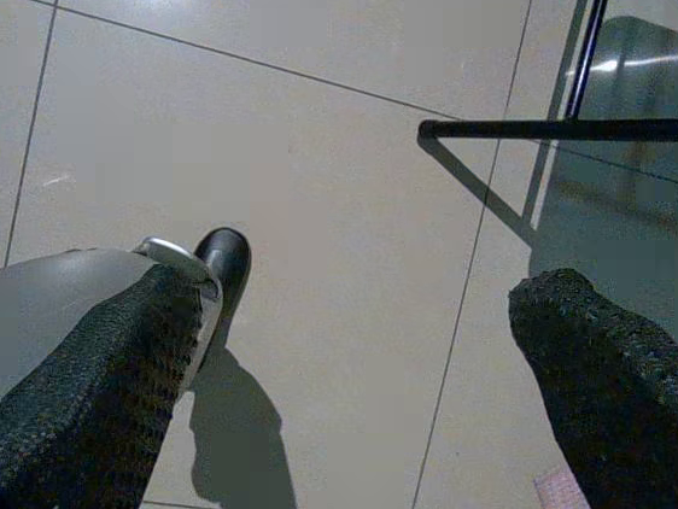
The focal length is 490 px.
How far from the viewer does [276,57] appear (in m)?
0.61

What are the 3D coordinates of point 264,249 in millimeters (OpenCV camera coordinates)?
(-97, -7, 635)

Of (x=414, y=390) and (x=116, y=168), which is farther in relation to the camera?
(x=414, y=390)

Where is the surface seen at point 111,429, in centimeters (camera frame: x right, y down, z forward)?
(-3.1, 2.4, 6.5)

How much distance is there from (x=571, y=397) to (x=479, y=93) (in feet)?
2.13

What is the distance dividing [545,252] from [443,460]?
337 millimetres

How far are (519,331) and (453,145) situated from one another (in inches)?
23.82

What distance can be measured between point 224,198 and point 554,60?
1.591 ft

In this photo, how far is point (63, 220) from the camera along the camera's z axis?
585 millimetres

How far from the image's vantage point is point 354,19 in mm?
624

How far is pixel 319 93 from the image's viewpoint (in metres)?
0.63

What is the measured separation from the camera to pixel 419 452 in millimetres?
712

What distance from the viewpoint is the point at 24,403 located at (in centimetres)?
6.0

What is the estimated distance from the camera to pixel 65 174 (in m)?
0.58

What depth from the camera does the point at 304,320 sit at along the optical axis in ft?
2.15

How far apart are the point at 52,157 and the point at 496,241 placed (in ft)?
1.92

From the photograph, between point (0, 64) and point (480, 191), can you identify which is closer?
point (0, 64)

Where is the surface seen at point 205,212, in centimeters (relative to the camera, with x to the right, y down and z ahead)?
(-16.9, -5.3, 61.6)

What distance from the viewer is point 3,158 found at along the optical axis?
56.2cm

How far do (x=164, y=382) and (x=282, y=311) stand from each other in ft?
1.87
